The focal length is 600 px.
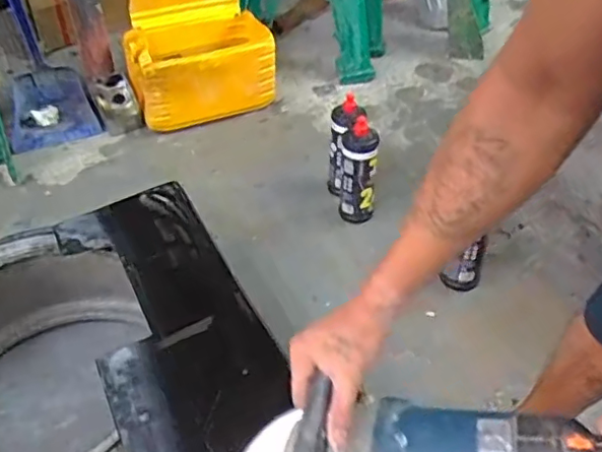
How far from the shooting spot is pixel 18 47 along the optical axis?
8.151 feet

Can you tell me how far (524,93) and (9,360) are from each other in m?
1.115

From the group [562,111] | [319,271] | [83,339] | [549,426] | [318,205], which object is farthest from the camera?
[318,205]

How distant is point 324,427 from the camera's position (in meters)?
0.507

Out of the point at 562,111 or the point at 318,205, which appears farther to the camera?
the point at 318,205

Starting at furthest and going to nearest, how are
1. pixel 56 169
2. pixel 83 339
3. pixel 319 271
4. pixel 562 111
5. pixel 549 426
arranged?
pixel 56 169 → pixel 319 271 → pixel 83 339 → pixel 549 426 → pixel 562 111

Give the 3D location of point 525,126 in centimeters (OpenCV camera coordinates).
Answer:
(15.3, -6.8, 41.4)

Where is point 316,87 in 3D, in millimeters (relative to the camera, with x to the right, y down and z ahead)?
(48, -437, 1888)

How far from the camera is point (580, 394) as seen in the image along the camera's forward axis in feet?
2.578

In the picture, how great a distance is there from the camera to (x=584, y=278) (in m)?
1.466

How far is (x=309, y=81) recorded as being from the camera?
1907mm

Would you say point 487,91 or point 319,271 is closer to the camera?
point 487,91

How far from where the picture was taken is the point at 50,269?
1159mm

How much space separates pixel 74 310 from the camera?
1232 millimetres

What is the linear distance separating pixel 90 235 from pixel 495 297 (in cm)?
94.7

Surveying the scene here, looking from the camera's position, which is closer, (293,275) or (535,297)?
(293,275)

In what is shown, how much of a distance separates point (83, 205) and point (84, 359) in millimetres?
560

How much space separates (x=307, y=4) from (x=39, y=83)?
1.050m

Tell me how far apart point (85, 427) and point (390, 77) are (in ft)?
4.669

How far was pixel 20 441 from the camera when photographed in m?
1.061

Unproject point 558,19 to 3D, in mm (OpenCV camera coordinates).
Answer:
(155, -124, 365)

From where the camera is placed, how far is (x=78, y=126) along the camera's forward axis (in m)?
1.890

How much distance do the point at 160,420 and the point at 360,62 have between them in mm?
1407
